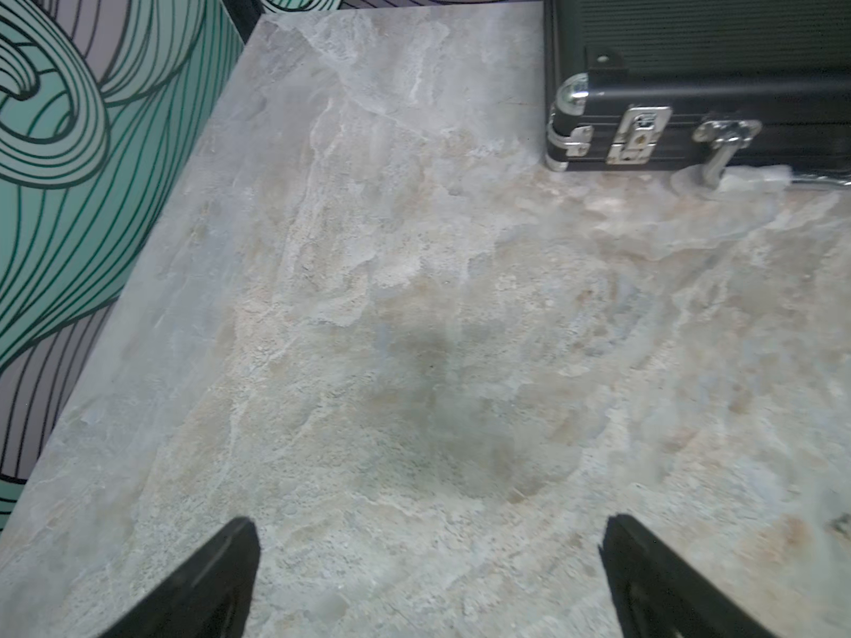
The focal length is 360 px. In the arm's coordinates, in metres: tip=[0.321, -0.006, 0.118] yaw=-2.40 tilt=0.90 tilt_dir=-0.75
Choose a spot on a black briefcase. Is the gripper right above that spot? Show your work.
Black briefcase: at (810, 85)
Going straight down, the gripper lands at: (453, 515)
Offset right in the picture ~ 0.209 m
Offset up in the picture ~ 0.203 m
Picture right, in the arm's axes = (cos(yaw), sin(yaw)) = (cos(-2.40), sin(-2.40)) = (-0.737, -0.675)
Picture up, in the arm's axes = (-sin(yaw), cos(yaw)) = (0.675, -0.737)
Move = offset right * picture right + offset up * picture up = 0.209 * (-0.737, -0.675) + 0.203 * (0.675, -0.737) = (-0.017, -0.291) m
Goal = tip + move = (0.321, -0.006) + (-0.017, -0.291) = (0.304, -0.297) m
Length of the move = sqrt((-0.017)**2 + (-0.291)**2) = 0.291 m
Lined up (within 0.02 m)? 0.291 >= 0.02, so no
